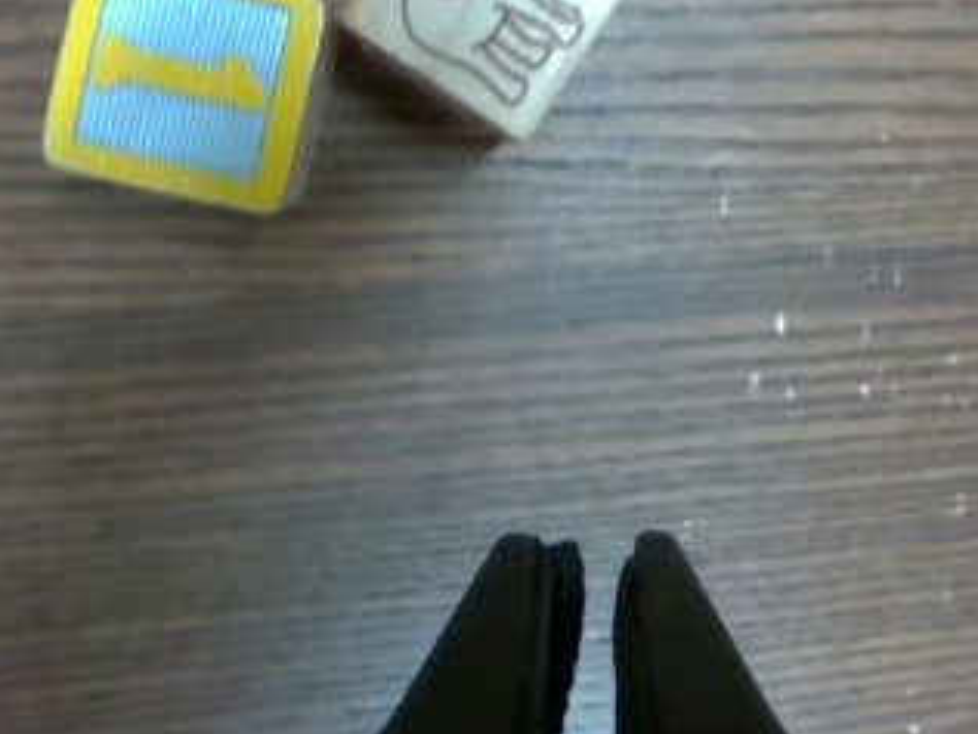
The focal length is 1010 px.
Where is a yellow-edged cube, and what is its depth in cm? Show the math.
Position in the image: (193, 82)
Edges: (62, 44), (321, 108)
Apparent span = √((321 − 62)² + (108 − 44)²) = 267 px
Physical span ≈ 3.2 cm
Distance = focal length × physical span ÷ apparent span = 1010 × 3.2 ÷ 267 = 12.1 cm
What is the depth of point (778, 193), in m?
0.170
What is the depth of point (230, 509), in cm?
16.0
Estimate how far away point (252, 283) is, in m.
0.158
